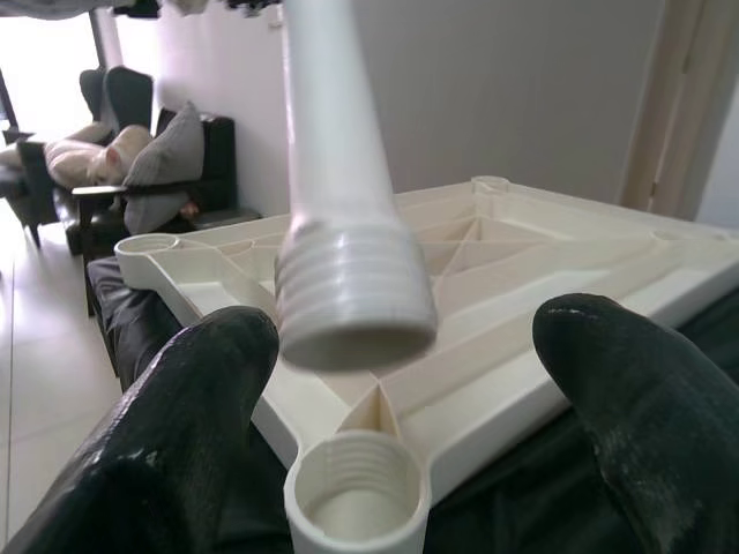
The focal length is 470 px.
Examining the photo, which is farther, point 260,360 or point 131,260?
point 131,260

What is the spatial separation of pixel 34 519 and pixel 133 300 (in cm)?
38.1

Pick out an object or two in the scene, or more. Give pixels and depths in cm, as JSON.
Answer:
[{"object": "threaded corner socket", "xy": [352, 495], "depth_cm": 19.1}]

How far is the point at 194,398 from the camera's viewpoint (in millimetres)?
67

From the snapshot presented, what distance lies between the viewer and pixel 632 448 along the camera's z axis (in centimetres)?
7.1

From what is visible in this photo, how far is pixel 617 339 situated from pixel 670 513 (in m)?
0.026

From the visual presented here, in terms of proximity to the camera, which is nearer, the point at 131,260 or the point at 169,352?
the point at 169,352

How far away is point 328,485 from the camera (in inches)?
7.44

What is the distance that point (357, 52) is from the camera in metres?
0.181

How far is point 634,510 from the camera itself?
7.0 cm

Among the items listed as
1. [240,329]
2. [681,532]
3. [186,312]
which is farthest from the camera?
[186,312]

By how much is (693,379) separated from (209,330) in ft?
0.252

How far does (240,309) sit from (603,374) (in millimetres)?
70

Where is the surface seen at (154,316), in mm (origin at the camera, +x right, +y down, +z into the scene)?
(-175, 36, 378)

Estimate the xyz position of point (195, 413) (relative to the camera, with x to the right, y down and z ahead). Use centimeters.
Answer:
(-2.5, 2.0, 6.6)

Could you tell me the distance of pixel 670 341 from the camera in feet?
0.243

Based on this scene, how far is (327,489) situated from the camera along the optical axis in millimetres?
187

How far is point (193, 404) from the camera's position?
0.218 feet
